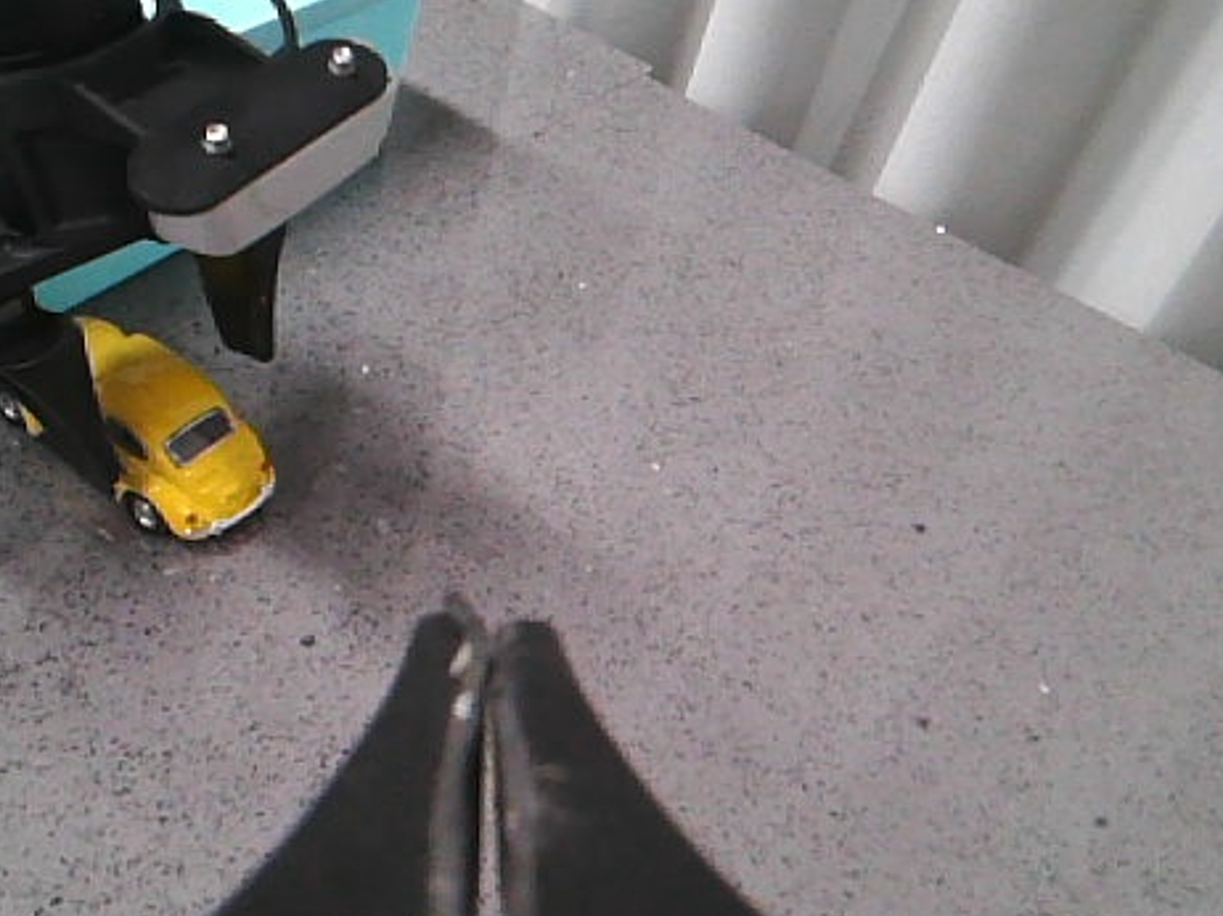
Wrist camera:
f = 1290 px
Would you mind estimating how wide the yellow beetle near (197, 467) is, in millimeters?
Maybe 40 millimeters.
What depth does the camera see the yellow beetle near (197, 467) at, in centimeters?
Maybe 41.9 centimeters.
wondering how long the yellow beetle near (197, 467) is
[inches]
Around 2.6 inches, longest side.
